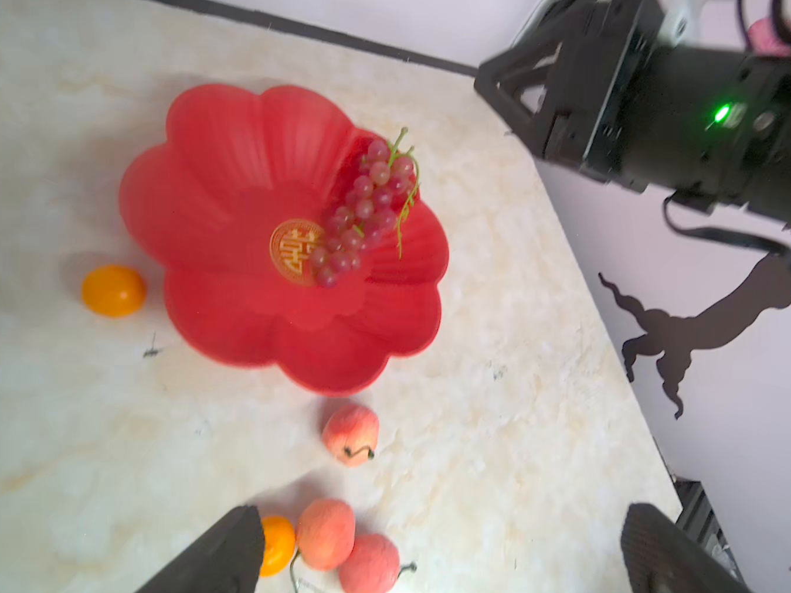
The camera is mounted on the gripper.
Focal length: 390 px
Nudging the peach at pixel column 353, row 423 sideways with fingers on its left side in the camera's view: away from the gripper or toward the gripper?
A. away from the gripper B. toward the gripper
B
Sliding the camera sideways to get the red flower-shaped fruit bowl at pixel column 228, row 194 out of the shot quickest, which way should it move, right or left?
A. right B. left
A
